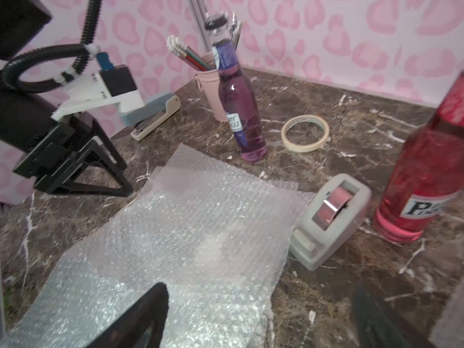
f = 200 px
(1) Forward distance along the gripper's pointing direction, fingertips to the bubble wrap sheet at (x=199, y=236)? Reply in plain English.
Solution: 18.3 centimeters forward.
(2) Forward distance along the gripper's pointing direction, fingertips to the bottle at (x=235, y=88)? Reply in plain English.
Solution: 24.3 centimeters forward.
(3) What is the up/down distance the TCP must travel in the tool frame to align with the bottle at (x=235, y=88)? Reply in plain English.
Solution: Just 6.9 centimeters up.
